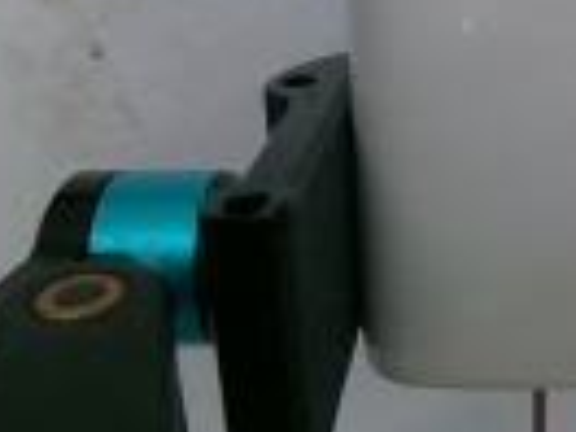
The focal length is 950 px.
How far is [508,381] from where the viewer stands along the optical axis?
0.100 m

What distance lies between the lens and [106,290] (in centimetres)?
7.8

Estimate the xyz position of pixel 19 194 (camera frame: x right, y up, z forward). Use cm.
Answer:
(-4.4, 0.4, 17.7)

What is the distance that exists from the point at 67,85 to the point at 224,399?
99 mm

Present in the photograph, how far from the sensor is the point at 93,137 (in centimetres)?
17.3

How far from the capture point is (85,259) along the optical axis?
83mm

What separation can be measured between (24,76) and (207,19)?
0.032m

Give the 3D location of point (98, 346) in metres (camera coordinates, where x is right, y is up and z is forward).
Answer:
(-0.013, -0.009, 0.072)

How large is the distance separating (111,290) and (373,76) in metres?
0.033

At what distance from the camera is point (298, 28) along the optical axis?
162 millimetres

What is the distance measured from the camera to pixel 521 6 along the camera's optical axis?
86 millimetres

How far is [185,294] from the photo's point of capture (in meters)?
0.087

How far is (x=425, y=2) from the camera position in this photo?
0.292 feet

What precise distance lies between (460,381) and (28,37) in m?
0.104

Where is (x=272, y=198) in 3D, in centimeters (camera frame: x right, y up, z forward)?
(-0.1, 0.2, 8.1)

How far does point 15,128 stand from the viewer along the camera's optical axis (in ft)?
0.573
